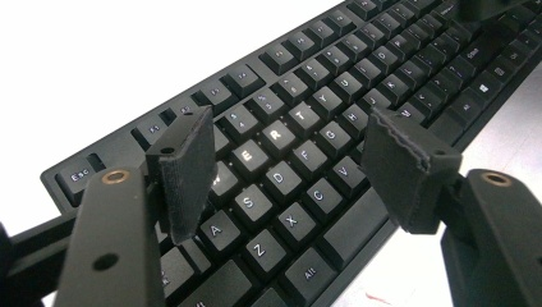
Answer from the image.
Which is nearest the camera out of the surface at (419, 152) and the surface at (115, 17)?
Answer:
The surface at (419, 152)
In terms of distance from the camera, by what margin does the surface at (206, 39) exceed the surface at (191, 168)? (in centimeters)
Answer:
11.3 centimeters
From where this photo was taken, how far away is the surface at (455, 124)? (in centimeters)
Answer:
16.2 centimeters
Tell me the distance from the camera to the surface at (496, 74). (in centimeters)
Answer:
18.5 centimeters
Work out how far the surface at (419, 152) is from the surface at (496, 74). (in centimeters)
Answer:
17.7 centimeters
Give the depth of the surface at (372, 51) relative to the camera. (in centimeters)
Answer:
18.5 centimeters
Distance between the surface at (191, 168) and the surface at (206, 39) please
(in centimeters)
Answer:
14.4 centimeters
